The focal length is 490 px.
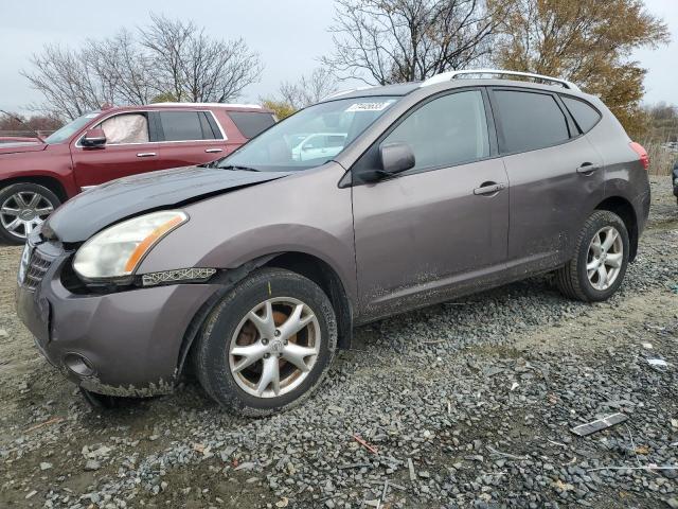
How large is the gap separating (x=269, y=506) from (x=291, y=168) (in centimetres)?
172

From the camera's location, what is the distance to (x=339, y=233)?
2.56 m

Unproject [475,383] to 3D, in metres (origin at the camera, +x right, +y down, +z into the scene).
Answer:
(0.77, 0.73, 2.77)

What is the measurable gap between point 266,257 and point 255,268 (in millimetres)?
78

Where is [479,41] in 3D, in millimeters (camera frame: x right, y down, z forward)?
(5047, -7636, 17641)

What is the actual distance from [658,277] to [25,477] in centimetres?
504

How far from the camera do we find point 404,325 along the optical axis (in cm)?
360

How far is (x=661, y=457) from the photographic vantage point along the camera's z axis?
211 cm

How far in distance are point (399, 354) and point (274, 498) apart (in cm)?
140

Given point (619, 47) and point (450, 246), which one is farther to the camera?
point (619, 47)

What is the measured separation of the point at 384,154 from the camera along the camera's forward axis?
2600 mm

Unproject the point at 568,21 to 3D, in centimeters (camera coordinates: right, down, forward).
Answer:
(1182, -1199, 2530)

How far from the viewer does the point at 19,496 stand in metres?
1.99

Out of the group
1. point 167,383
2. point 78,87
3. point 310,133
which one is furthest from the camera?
point 78,87

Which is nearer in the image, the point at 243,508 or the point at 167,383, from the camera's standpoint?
the point at 243,508

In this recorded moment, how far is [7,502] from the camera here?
6.42 ft

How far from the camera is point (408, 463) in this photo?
2115mm

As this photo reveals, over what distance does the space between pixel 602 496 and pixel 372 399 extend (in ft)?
3.68

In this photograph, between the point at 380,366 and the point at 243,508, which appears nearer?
the point at 243,508

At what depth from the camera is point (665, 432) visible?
2.28m

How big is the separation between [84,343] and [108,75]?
25.2 m

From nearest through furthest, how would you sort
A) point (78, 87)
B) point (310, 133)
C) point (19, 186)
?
point (310, 133), point (19, 186), point (78, 87)

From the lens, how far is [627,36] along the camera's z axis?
26.2 metres
